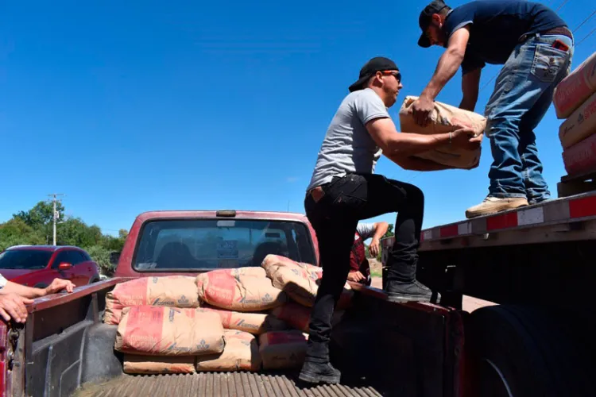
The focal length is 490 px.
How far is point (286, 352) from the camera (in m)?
3.232
